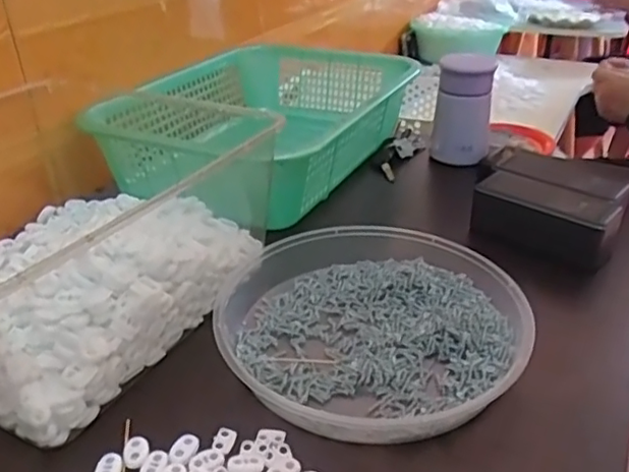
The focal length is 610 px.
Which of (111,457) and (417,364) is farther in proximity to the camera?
(417,364)

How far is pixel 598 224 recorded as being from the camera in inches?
21.56

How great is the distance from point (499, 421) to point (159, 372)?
25.1 centimetres

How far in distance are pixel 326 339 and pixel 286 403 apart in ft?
0.349

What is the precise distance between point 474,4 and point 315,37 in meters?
0.609

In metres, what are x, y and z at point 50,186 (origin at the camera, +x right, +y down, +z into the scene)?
(-0.298, -0.056, 0.689)

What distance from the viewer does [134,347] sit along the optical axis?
43.6cm

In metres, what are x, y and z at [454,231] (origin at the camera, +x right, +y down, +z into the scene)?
(0.170, -0.006, 0.742)

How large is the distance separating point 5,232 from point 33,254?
4.96 inches

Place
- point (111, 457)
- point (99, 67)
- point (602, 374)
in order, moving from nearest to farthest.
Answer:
point (111, 457)
point (602, 374)
point (99, 67)

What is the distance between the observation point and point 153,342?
1.500ft

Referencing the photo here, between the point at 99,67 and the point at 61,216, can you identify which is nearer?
the point at 61,216

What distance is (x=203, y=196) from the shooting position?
0.629m

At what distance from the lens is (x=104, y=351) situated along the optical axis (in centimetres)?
41.1

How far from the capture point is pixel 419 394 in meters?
0.429

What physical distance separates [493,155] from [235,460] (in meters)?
0.522

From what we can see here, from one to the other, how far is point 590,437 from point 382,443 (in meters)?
0.139

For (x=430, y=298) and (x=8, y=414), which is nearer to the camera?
(x=8, y=414)

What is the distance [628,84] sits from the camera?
3.377ft

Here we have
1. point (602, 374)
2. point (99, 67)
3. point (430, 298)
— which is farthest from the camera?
point (99, 67)

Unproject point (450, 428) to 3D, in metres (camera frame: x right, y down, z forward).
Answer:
(0.089, 0.126, 0.400)

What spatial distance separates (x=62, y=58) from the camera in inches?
26.93

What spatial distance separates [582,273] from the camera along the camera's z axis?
56.0cm
